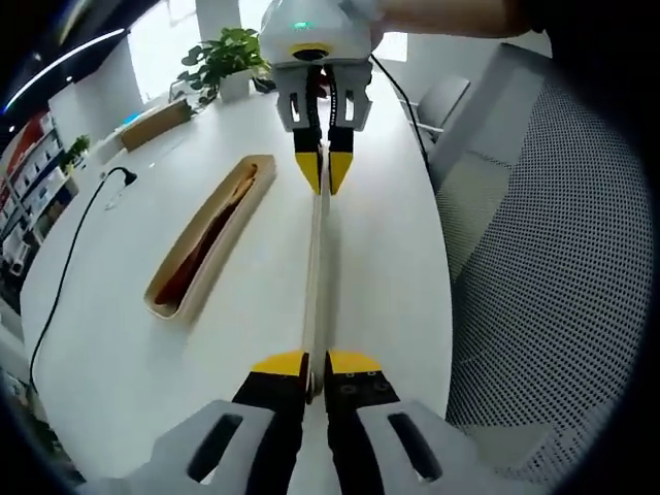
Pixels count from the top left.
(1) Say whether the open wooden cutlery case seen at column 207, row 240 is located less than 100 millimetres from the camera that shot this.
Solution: No
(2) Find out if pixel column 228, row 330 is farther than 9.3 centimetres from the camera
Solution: Yes
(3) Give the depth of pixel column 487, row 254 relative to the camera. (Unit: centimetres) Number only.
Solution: 16.6
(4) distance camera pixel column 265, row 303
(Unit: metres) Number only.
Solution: 0.169
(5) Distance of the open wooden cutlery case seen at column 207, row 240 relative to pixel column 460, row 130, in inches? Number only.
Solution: 14.1
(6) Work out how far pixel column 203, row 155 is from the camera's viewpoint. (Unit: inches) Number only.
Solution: 14.1
